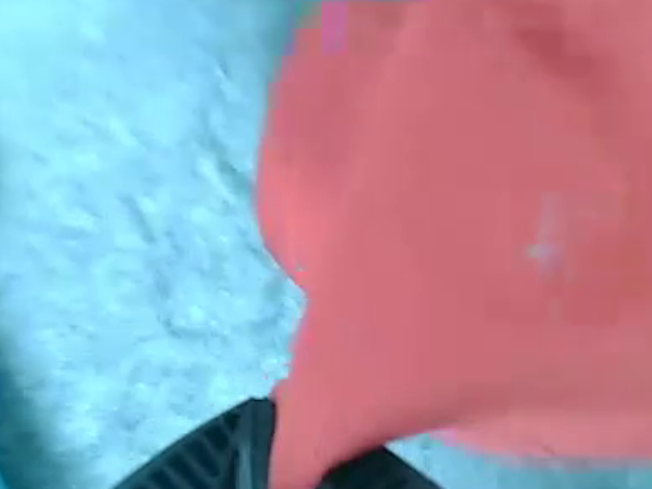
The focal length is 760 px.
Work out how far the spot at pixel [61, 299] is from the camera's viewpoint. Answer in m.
I'd say 0.199 metres.

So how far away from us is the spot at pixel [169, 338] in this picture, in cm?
The spot at pixel [169, 338] sits about 20.3 centimetres away.

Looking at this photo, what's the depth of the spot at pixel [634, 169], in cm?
Roughly 17.8 centimetres.

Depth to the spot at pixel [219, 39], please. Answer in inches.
Its depth is about 6.9 inches.

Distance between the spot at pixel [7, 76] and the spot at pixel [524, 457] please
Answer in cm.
roughly 16.9 centimetres

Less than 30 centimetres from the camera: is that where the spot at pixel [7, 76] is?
Yes

